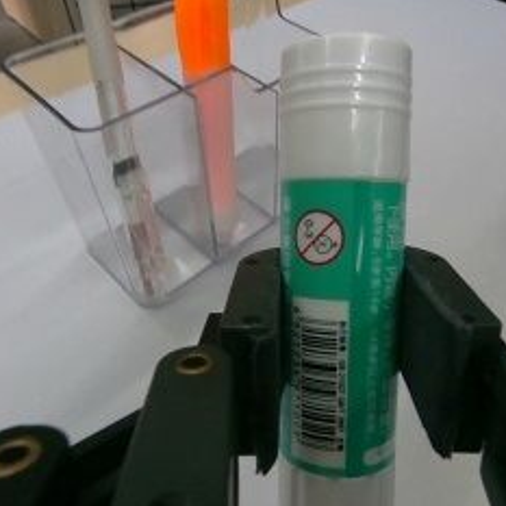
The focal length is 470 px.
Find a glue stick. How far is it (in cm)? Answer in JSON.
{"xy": [346, 72], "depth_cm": 7.3}
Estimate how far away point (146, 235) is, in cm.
19.2
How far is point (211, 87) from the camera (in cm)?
17.0
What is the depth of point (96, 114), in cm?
20.5
